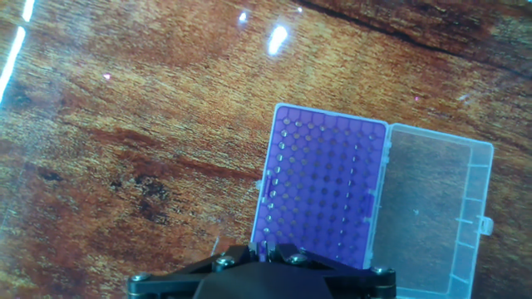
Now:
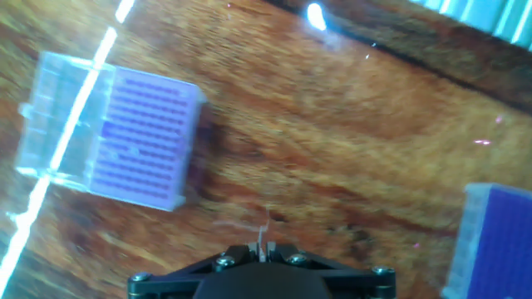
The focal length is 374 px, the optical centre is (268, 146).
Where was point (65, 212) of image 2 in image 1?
out of view
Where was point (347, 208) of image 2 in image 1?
[134, 156]
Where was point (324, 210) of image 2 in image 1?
[107, 162]
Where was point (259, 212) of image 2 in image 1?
[26, 170]
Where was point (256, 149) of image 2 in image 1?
[21, 92]
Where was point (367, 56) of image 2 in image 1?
out of view
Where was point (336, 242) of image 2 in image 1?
[122, 199]
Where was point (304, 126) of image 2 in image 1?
[78, 60]
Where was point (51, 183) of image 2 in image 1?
out of view
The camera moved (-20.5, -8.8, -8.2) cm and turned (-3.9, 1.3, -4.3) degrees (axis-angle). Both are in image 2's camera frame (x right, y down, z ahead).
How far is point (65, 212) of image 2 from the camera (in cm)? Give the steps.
In image 1: out of view, so can't triangulate
Depth ≈ 40.0 cm
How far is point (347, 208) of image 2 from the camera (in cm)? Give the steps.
In image 1: (134, 156)
Lens distortion: small
With the camera's turn undone = (134, 156) rotated by (3.9, -1.3, 4.3) degrees = (125, 120)
Parallax in x = 125 − 347 = -222 px
Pixels from centre = 125 − 268 = -143 px
Depth = (focal length × move right − pixels from centre × move ahead) ÷ parallax = (374 × (-20.5) − (-143) × (-8.2)) ÷ (-222) = (-7667 − 1172.6) ÷ (-222) = -8839.6 ÷ (-222) = 39.8 cm
